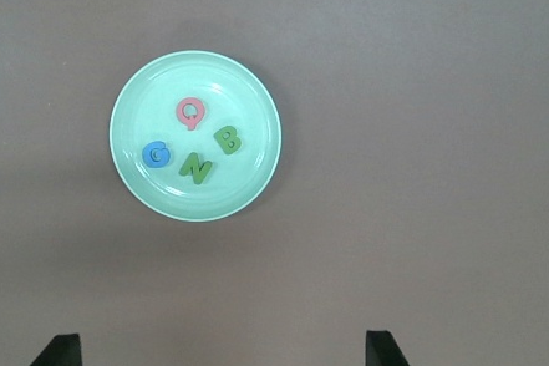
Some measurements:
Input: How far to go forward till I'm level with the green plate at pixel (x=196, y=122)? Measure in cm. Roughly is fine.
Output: About 42 centimeters.
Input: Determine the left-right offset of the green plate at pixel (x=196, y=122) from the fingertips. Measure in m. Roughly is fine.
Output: 0.06 meters to the left.
